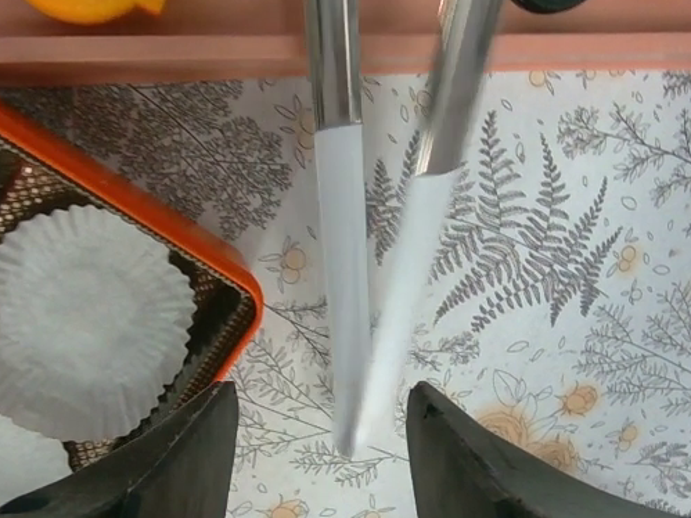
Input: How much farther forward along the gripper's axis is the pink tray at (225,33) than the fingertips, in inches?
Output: 5.6 inches.
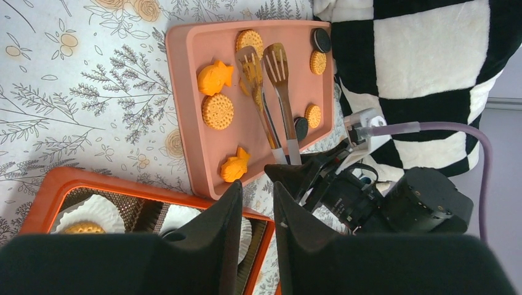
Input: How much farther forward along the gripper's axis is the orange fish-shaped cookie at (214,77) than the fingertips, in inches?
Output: 7.9 inches.
